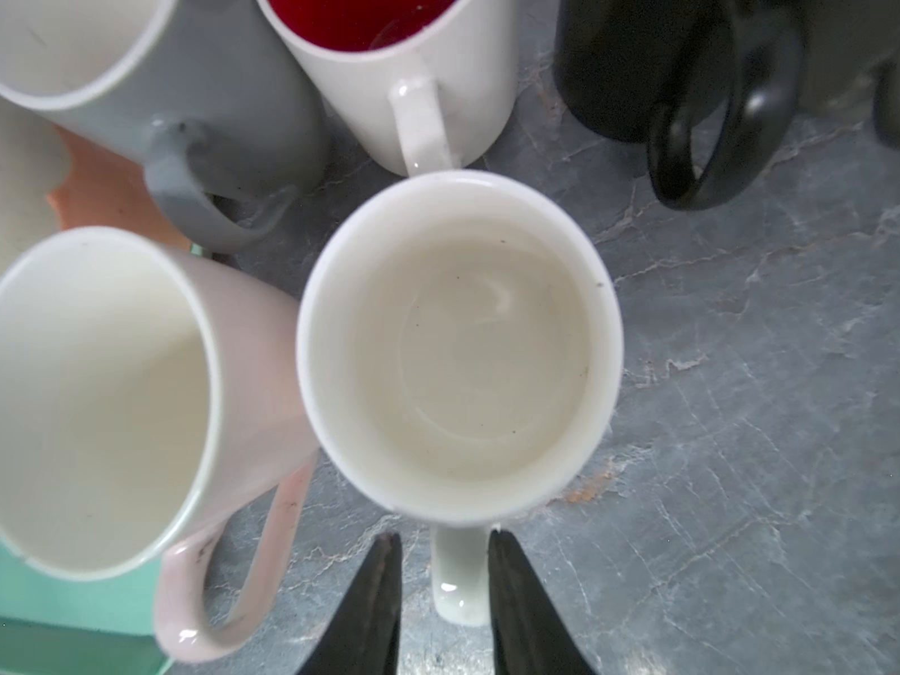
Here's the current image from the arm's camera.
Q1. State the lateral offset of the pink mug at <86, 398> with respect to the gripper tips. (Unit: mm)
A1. 115 left

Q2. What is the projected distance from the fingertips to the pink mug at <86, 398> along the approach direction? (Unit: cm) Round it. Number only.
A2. 4

